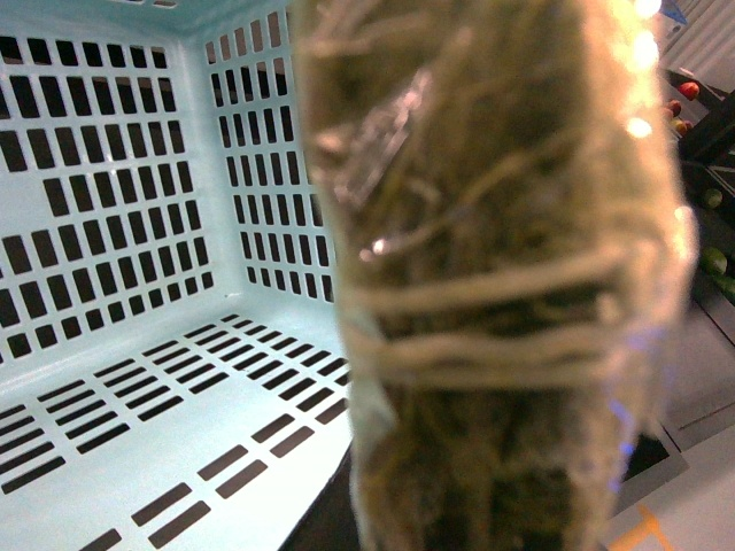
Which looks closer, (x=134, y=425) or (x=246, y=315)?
(x=134, y=425)

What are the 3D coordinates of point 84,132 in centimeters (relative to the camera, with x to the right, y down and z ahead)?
(-17.0, -7.7, 26.4)

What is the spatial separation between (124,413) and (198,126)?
18.8 cm

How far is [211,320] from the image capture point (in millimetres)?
328

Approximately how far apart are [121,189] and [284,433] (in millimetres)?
182

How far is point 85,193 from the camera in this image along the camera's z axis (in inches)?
10.55

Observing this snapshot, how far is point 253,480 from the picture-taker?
0.660ft

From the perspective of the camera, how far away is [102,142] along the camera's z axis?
10.68 inches

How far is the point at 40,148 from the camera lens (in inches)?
9.80

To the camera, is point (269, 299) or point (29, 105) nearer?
point (29, 105)

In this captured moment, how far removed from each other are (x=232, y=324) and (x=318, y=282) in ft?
0.235

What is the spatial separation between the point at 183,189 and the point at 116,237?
0.178 ft

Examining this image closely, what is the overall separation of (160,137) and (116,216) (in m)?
0.059

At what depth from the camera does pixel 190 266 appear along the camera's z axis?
0.326 meters

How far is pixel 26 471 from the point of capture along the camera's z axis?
0.211m

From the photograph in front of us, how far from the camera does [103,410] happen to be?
24.7 cm

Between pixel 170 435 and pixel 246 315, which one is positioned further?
pixel 246 315

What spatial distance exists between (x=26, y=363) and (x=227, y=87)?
8.16 inches

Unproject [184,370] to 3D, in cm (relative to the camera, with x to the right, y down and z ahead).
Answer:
(-11.8, 6.3, 27.7)

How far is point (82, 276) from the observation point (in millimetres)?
274

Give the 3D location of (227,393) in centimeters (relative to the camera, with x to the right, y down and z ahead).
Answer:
(-8.4, 7.2, 25.7)
